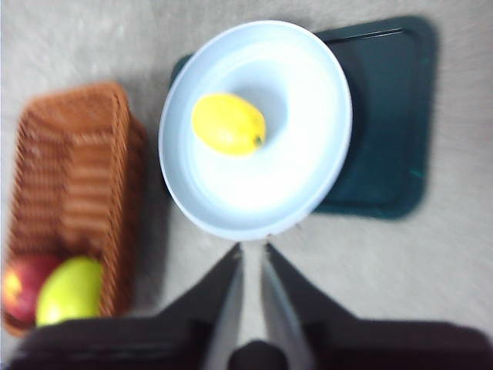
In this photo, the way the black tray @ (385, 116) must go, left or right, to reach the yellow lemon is left.
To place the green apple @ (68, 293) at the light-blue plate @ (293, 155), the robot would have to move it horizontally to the right in the image.
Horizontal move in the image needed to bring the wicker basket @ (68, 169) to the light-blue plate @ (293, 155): right.
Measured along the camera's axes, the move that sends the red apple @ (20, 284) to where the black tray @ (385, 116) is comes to 35.5 cm right, 16.2 cm up and 9.5 cm back.
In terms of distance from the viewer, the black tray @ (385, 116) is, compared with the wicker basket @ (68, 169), closer.
